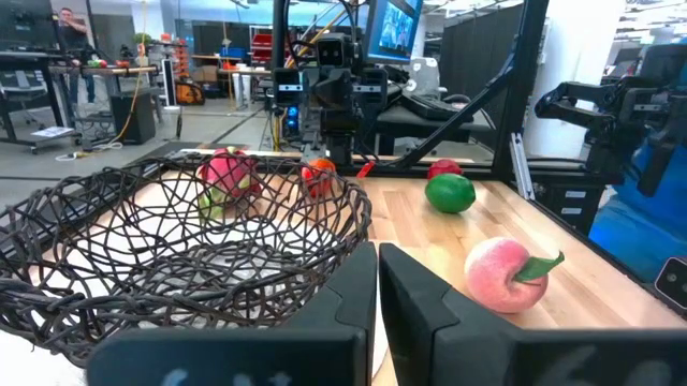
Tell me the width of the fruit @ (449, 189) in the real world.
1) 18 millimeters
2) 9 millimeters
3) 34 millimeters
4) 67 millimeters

4)

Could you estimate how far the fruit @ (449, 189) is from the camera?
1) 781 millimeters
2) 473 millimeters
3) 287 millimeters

2)

